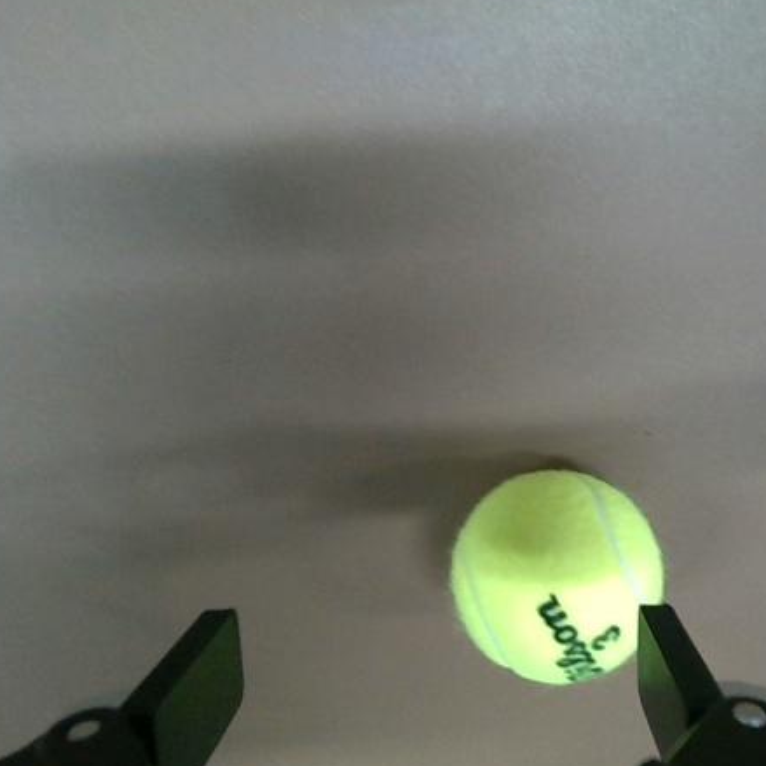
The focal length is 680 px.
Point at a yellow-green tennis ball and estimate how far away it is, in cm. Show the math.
Pixel: (555, 553)
Edge pixels: (509, 667), (602, 481)
Size in pixels = √((602 - 509)² + (667 - 481)²) = 208 px
Real size ≈ 6.4 cm
Depth = focal length · real size / size in pixels = 680 · 6.4 / 208 = 20.9 cm
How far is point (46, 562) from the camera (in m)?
0.26
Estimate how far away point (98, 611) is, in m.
0.26
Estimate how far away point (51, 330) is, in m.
0.22
